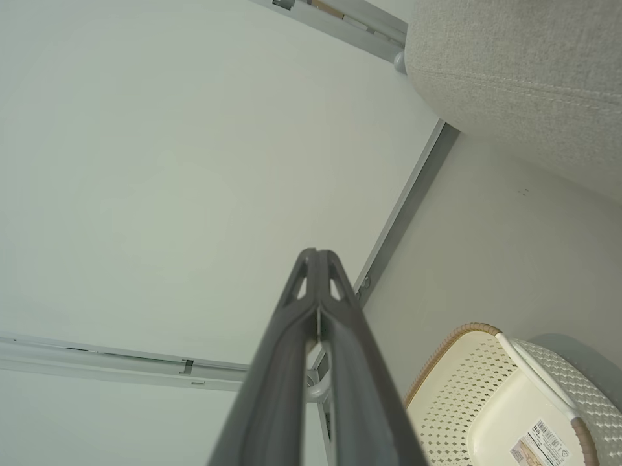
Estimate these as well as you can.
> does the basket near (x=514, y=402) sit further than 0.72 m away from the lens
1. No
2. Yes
1
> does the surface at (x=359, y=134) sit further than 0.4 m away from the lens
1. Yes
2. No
1
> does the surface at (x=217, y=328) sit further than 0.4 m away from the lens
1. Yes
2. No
1
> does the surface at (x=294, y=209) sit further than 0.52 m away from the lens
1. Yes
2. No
1
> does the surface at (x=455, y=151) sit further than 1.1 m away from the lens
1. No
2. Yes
1
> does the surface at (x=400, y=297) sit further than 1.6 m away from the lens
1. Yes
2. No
2
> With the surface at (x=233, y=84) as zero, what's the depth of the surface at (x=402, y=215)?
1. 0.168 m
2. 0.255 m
2
